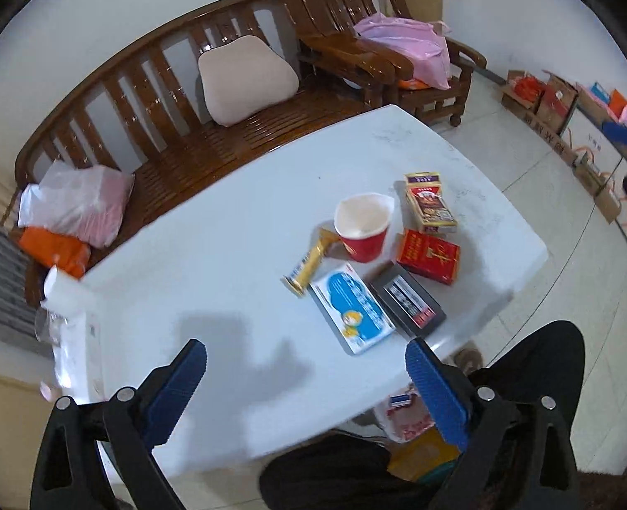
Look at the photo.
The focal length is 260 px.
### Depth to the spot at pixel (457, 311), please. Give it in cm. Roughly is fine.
30 cm

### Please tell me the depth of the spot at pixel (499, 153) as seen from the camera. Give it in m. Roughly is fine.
1.11 m

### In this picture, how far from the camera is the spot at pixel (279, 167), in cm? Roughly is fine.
48 cm

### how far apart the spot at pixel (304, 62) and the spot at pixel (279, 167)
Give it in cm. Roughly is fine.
104 cm

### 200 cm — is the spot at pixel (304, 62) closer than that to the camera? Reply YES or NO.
YES

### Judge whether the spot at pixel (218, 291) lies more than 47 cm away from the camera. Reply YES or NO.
NO

